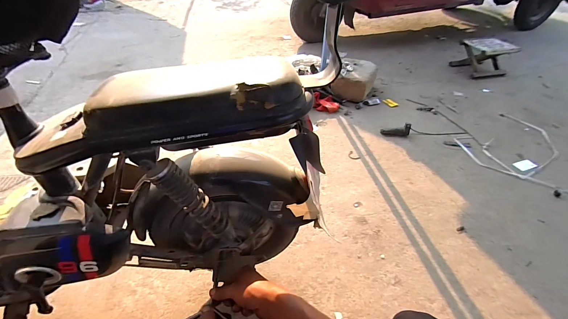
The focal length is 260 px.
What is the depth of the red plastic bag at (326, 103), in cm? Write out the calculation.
Edge pixels: (314, 100), (339, 106)
Actual span ≈ 14.6 cm
Span in the image = √((339 − 314)² + (106 − 100)²) = 26 px
Distance = focal length × actual span ÷ span in the image = 260 × 14.6 ÷ 26 = 146.0 cm
